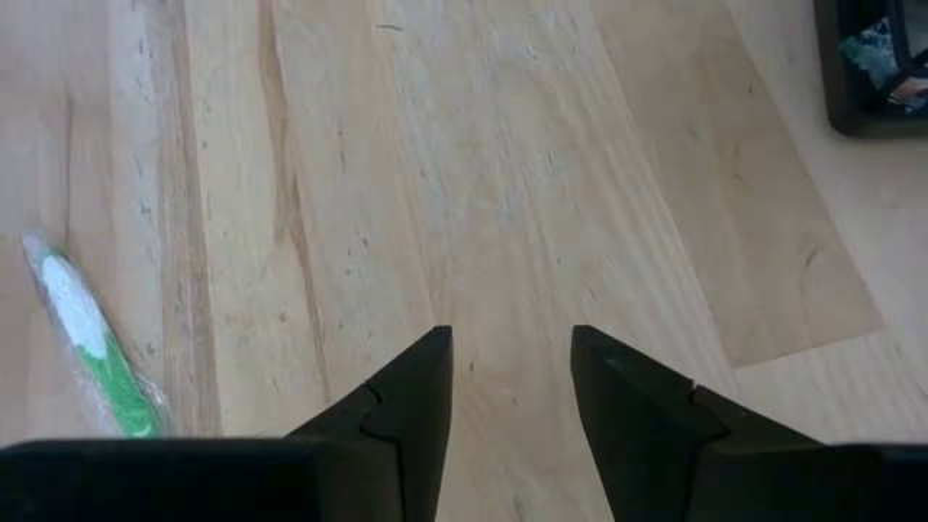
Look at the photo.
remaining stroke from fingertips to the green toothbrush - 8.3 cm
